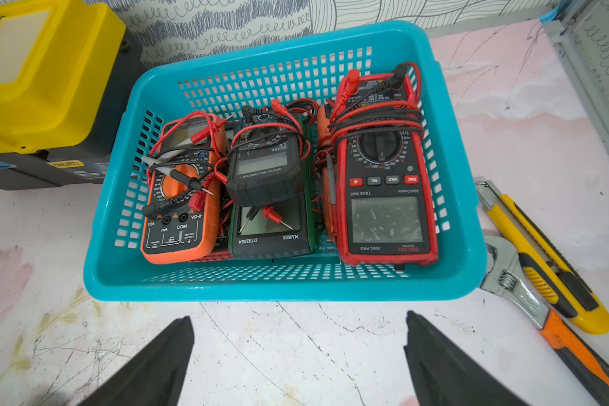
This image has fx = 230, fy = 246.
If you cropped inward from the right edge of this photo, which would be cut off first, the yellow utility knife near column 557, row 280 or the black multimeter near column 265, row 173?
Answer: the yellow utility knife
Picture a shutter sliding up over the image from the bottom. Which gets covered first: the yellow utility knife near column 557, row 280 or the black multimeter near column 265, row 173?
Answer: the yellow utility knife
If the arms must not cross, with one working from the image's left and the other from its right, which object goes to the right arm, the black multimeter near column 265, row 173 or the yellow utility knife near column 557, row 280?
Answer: the yellow utility knife
